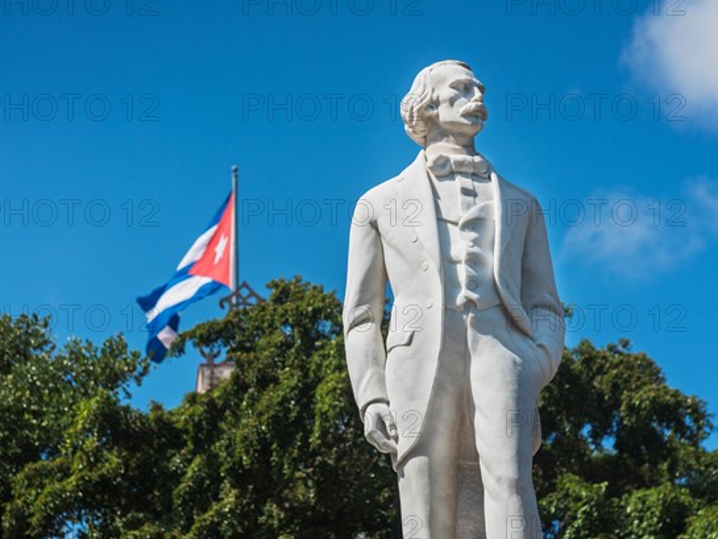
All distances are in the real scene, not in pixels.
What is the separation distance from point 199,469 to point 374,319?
15.3 m

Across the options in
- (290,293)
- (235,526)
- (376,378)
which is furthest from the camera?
(290,293)

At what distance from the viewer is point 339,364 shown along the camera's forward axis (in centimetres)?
2526

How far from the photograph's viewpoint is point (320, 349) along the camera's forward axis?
26.2 m

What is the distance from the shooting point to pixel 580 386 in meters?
28.8

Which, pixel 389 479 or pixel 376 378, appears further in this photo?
pixel 389 479

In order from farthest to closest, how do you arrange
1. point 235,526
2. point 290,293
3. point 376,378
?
point 290,293 → point 235,526 → point 376,378

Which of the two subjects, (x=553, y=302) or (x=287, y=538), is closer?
(x=553, y=302)

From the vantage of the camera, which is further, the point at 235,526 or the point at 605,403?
the point at 605,403

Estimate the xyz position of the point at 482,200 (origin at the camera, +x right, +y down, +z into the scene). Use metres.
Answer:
(0.85, -0.47, 10.24)

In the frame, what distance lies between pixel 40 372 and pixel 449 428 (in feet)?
63.2

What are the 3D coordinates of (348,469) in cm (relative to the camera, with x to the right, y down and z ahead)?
(-18, 341, 2556)

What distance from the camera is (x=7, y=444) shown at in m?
26.6

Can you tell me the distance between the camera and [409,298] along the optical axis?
10.00 m

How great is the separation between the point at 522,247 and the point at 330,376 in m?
14.9

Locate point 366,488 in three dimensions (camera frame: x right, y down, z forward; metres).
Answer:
(0.14, 3.74, 25.60)

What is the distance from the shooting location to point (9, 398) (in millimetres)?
26825

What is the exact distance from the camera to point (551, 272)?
10.4 meters

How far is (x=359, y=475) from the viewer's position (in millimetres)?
25682

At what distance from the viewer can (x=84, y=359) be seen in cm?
2824

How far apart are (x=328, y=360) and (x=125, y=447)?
3.81 meters

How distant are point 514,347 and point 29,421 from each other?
18524mm

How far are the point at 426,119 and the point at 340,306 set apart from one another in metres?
17.7
